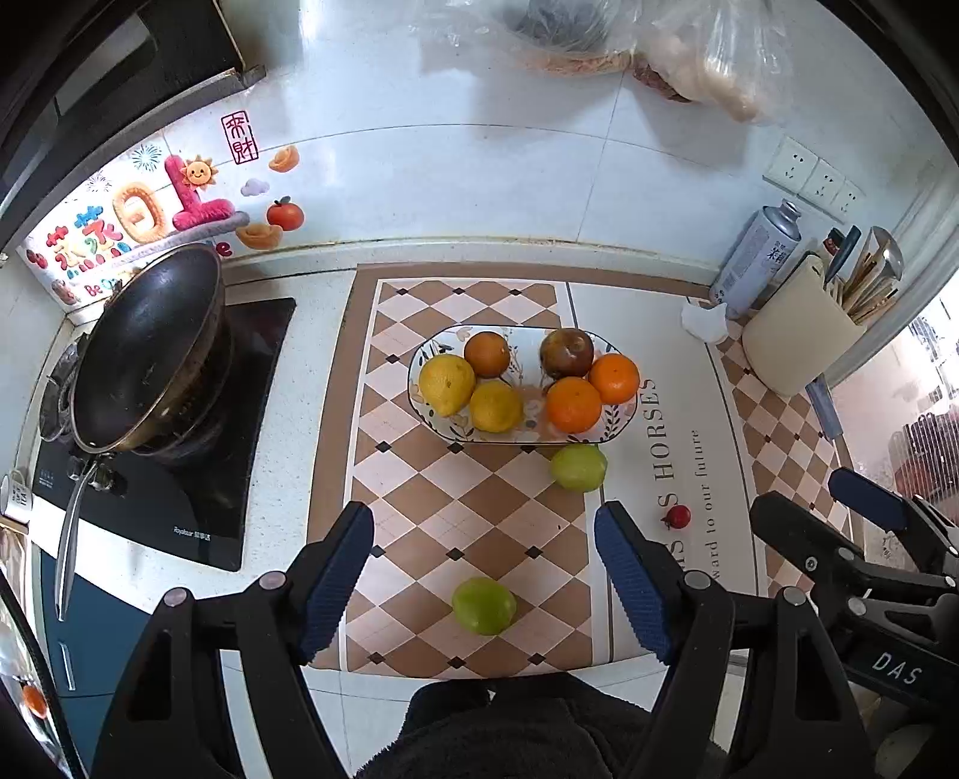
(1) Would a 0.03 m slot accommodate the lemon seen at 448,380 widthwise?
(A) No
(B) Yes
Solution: A
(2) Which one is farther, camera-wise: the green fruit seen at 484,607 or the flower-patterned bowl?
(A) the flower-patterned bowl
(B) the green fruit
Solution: A
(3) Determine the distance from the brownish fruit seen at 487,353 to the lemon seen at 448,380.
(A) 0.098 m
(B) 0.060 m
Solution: B
